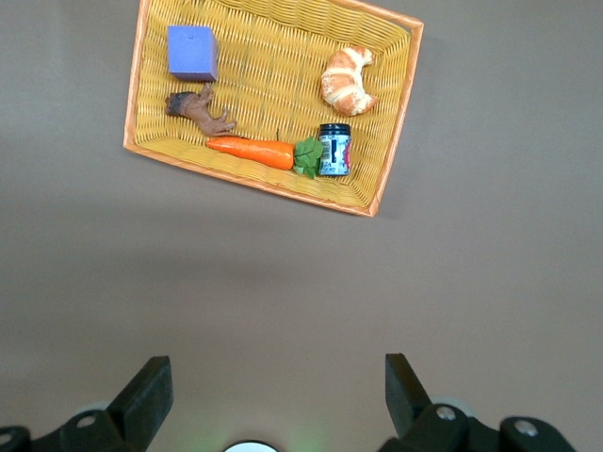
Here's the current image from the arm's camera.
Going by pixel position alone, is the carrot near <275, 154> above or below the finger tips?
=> The carrot near <275, 154> appears above the finger tips in the photo.
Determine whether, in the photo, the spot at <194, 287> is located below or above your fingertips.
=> In the photo, the spot at <194, 287> is above the fingertips.
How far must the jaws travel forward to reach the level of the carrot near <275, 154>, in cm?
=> 42.0 cm from the fingertips.
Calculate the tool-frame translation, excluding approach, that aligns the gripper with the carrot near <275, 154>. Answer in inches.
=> It's 1.1 in left and 4.9 in up.
